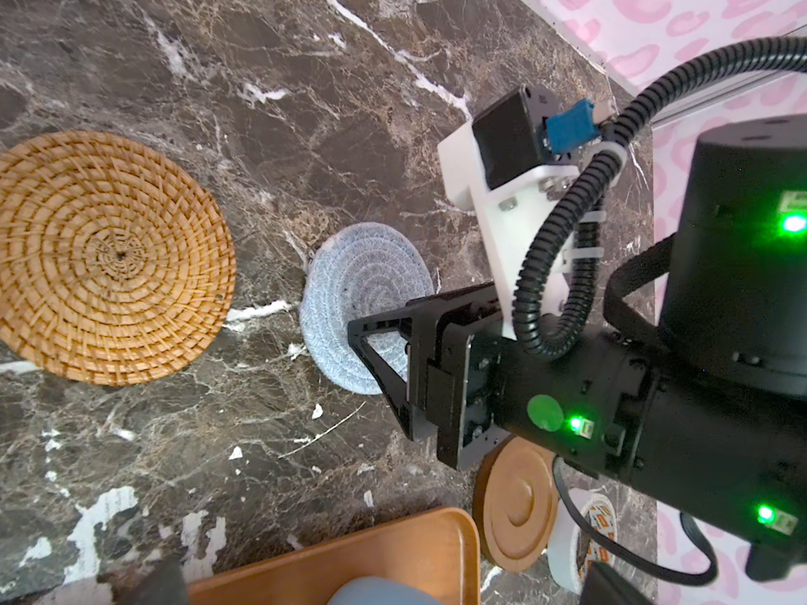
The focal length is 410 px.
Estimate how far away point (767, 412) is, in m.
0.127
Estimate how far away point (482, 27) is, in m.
0.355
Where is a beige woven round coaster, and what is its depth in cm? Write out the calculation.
Location: (94, 238)
Endpoints: (37, 364), (153, 151)
Apparent size = sqrt((153 - 37)**2 + (364 - 151)**2) = 243 px
True size ~ 10.4 cm
Depth = focal length * true size / apparent size = 410 * 10.4 / 243 = 17.5 cm
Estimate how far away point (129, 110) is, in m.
0.198
